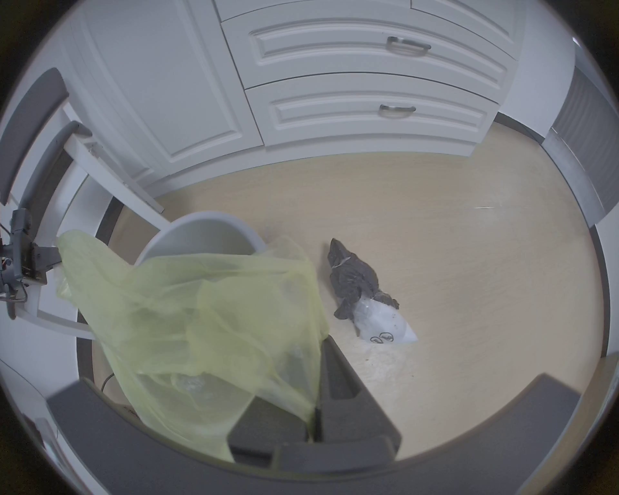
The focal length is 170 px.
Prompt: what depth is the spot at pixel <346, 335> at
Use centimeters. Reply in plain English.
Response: The distance from the camera to the spot at pixel <346, 335> is 31.1 cm.

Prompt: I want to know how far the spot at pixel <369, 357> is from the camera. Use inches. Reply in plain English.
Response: The camera sees the spot at pixel <369, 357> at a depth of 11.3 in.

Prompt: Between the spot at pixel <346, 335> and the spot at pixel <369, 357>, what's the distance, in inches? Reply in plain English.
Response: Going straight from the spot at pixel <346, 335> to the spot at pixel <369, 357> covers 2.6 in.

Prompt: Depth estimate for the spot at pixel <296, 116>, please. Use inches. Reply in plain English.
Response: The camera is separated from the spot at pixel <296, 116> by 15.1 in.

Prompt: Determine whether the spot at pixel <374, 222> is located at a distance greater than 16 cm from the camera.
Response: yes

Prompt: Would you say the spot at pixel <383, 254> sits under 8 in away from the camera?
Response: no

